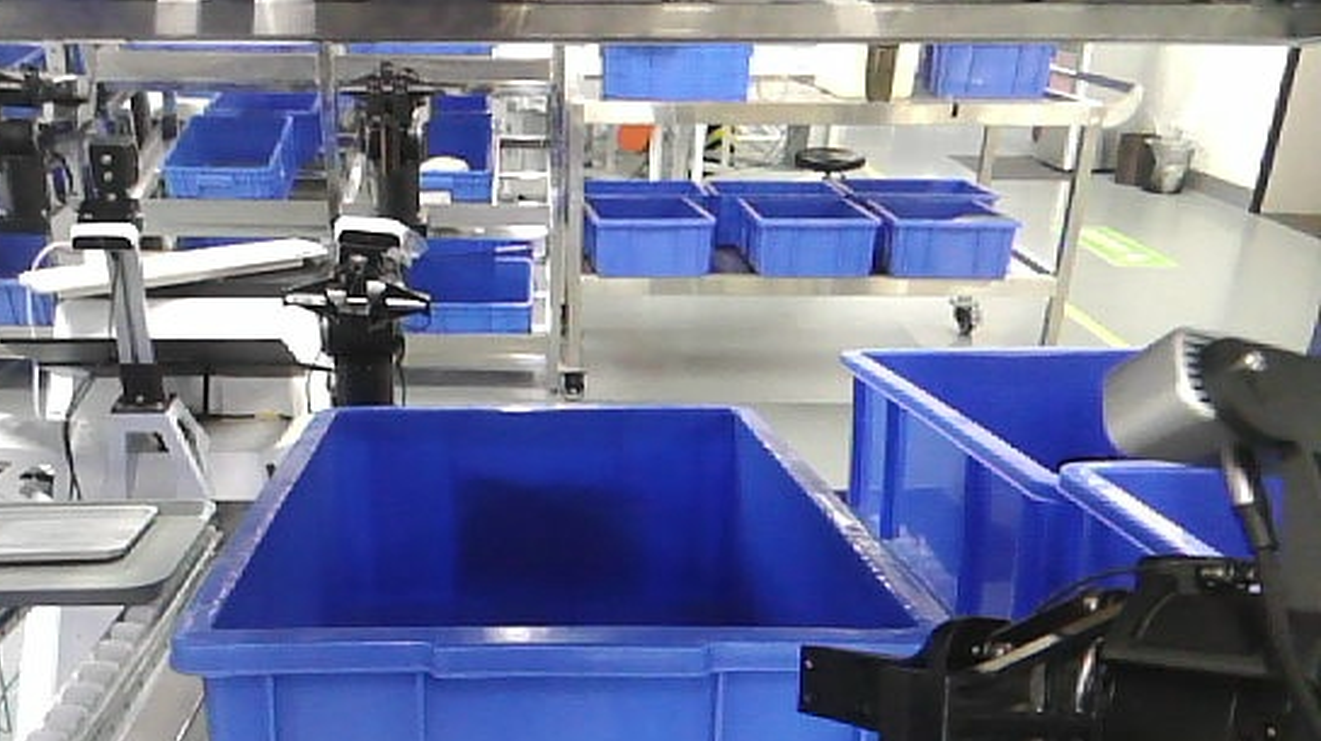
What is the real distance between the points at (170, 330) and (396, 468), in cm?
95.0
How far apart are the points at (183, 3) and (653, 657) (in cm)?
80.0
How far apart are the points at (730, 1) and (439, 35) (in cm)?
25.3
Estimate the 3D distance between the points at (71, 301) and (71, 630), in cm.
48.9
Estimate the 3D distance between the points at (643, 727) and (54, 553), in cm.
76.8
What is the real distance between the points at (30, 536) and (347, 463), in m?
0.395
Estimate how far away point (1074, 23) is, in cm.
103.2
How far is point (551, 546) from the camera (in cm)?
99.0
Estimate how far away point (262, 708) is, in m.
0.541
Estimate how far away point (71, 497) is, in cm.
169.4
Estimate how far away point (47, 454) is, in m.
1.643
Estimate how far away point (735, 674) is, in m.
0.526
